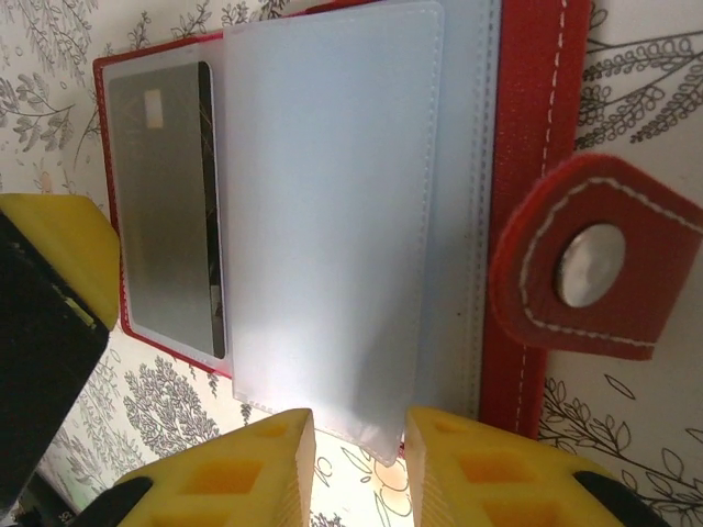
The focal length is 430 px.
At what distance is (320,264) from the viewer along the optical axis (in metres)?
0.104

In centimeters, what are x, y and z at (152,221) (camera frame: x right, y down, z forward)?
(-6.8, -1.4, 14.3)

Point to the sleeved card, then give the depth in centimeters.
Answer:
(165, 198), 13.6 centimeters

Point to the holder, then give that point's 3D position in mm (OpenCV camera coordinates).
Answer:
[537,131], at (31, -22, 72)

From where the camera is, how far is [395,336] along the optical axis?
0.096 meters

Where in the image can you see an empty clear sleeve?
[328, 221]

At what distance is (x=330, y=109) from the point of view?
0.093 m

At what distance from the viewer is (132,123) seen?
5.53 inches

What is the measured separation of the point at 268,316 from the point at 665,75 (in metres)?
0.101

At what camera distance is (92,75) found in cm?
16.5

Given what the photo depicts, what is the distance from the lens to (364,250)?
0.314 feet

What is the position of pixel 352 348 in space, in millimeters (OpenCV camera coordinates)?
(-1, 21, 104)

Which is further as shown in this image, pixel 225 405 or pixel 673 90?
pixel 225 405

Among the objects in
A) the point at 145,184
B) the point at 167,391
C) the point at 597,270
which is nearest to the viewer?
the point at 597,270

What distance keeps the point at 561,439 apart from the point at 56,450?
327mm

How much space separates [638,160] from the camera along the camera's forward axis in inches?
2.72

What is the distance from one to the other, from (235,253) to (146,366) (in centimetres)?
9.6

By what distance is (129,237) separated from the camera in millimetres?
155

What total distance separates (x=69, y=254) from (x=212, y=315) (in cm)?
5.1

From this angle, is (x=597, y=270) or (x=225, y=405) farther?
(x=225, y=405)
